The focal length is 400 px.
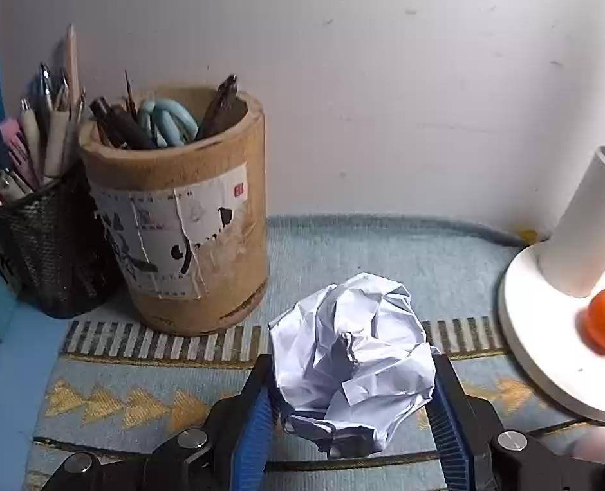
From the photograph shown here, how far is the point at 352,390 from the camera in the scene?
0.087 m

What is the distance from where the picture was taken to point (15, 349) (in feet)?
0.713

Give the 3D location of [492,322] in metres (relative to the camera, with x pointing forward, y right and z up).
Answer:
(0.236, 0.125, -0.051)

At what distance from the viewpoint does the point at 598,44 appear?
191mm

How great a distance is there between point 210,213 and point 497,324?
191mm

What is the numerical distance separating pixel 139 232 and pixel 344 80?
0.149m

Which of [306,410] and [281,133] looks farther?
[281,133]

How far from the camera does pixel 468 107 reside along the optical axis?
236 mm

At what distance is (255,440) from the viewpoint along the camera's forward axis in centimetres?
8.4

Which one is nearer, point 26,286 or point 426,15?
point 426,15

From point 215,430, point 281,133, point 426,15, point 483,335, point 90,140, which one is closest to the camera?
point 215,430

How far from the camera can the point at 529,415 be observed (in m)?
0.185

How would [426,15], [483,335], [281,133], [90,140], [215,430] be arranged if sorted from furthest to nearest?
[281,133]
[483,335]
[426,15]
[90,140]
[215,430]

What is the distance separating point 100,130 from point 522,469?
209 mm

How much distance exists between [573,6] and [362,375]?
26.2 centimetres

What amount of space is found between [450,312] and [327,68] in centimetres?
17.4

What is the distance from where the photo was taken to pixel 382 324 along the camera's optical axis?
0.103 meters

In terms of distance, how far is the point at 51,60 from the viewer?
0.667 ft

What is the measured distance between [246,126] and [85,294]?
17.0 centimetres

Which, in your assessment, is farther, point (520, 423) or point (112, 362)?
point (112, 362)

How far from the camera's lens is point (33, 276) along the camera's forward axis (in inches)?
9.23

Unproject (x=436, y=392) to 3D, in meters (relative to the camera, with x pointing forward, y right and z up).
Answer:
(0.092, 0.034, -0.038)

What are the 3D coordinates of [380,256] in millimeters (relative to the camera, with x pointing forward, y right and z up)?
(283, 56, -8)
